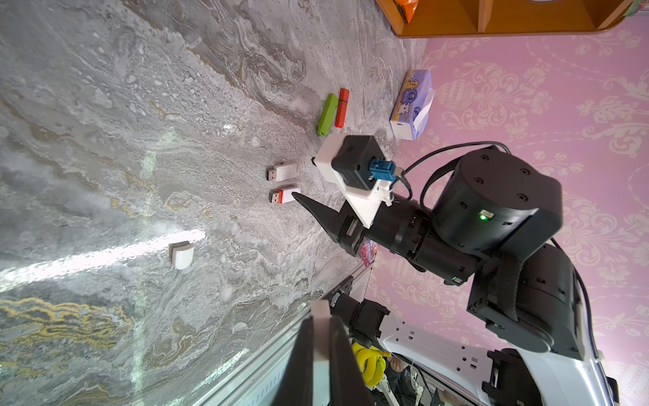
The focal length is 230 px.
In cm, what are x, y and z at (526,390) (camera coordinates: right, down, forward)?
(28.7, 25.0, 31.7)

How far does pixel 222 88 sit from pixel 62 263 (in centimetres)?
16.3

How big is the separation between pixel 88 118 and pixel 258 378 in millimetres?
425

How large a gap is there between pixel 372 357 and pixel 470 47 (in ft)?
3.486

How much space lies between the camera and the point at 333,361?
70mm

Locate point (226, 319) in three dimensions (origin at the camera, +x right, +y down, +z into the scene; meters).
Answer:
(-0.121, 0.143, 0.288)

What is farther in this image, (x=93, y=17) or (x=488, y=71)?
(x=488, y=71)

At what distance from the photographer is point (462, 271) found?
210mm

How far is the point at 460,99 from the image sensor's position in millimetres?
670

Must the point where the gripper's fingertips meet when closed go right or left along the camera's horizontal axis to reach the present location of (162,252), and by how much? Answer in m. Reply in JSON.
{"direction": "left", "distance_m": 0.139}

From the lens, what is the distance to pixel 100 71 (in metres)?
0.137

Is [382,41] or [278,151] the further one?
[382,41]

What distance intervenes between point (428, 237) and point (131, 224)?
252 millimetres

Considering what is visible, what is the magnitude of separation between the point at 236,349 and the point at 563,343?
1.178 ft

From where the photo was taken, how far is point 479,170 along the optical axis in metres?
0.168

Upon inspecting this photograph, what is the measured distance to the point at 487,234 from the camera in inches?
6.77

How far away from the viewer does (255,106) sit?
0.235m

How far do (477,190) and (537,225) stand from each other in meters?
0.045

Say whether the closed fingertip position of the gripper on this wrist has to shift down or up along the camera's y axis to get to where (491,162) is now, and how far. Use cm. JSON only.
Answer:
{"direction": "up", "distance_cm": 7.7}

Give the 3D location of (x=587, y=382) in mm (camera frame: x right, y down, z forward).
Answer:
(258, 166, 220)

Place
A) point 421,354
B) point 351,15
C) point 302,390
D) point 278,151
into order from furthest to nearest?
1. point 421,354
2. point 351,15
3. point 278,151
4. point 302,390

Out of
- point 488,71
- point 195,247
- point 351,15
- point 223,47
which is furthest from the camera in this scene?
point 488,71

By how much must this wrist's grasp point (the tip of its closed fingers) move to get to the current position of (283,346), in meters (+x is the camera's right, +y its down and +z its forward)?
(-0.074, 0.217, 0.345)

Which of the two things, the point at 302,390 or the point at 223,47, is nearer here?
the point at 302,390

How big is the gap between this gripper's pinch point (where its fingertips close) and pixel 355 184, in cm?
11.0

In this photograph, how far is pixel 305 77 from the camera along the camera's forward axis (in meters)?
0.283

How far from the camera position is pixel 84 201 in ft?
0.483
